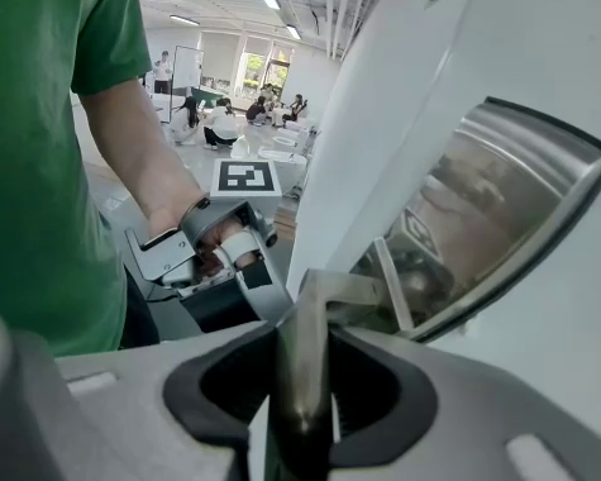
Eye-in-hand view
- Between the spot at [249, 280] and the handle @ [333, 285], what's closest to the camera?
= handle @ [333, 285]
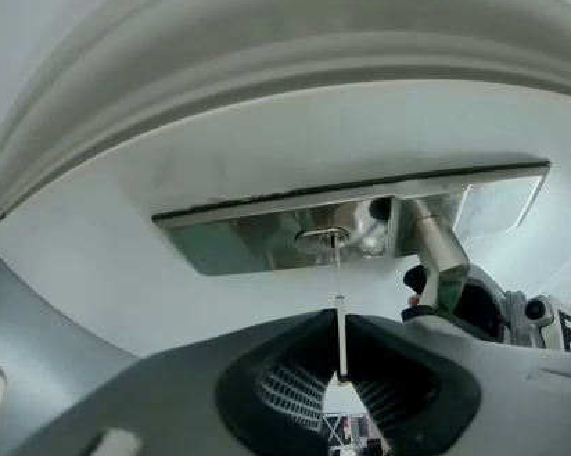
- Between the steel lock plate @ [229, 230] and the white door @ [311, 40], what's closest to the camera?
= white door
